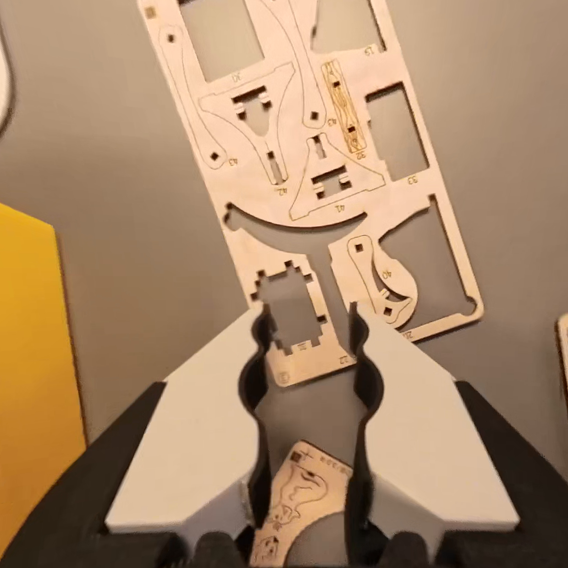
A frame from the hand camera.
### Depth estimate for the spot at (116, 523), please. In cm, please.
approx. 5.9 cm

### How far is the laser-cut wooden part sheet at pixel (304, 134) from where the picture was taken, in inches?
approx. 6.4 in

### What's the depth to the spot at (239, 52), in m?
approx. 0.169 m

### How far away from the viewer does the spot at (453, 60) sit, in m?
approx. 0.158 m

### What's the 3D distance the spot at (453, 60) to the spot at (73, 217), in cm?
approx. 16.9 cm

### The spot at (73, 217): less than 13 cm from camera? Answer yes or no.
no

